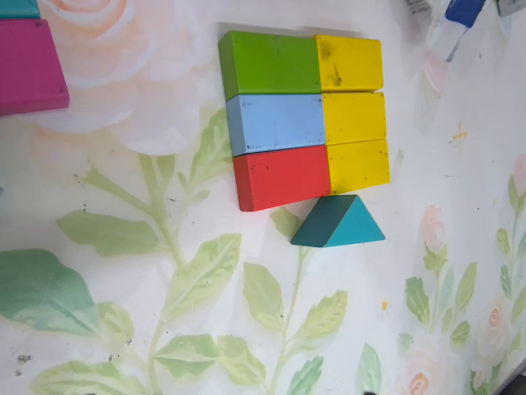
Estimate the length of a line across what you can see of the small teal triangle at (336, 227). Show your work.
Physical size ≈ 3.4 cm
Edge pixels: (333, 195), (338, 246)
Size in the image = √((338 − 333)² + (246 − 195)²) = 51 px
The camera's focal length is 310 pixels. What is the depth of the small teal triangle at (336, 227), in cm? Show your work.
Distance from the camera = focal length × physical size ÷ size in the image = 310 × 3.4 ÷ 51 = 20.7 cm
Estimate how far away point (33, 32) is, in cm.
12.2
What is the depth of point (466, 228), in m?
0.316
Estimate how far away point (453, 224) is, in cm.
30.4
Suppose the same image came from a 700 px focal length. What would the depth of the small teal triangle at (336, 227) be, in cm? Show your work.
Distance from the camera = focal length × physical size ÷ size in the image = 700 × 3.4 ÷ 51 = 46.7 cm
